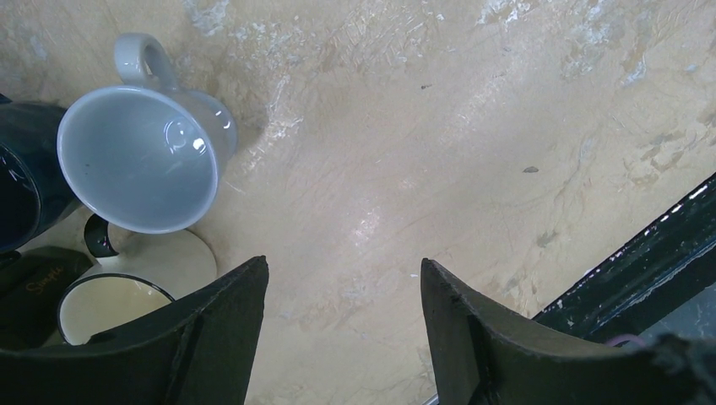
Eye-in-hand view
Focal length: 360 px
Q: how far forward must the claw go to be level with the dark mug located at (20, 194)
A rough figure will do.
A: 8 centimetres in the pointing direction.
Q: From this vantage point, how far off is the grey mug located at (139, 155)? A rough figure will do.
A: Around 23 centimetres.
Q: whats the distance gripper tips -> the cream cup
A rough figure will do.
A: Approximately 21 centimetres.
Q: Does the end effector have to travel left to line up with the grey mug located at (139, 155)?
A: Yes
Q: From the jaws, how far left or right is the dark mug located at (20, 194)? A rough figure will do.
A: My estimate is 21 centimetres left.
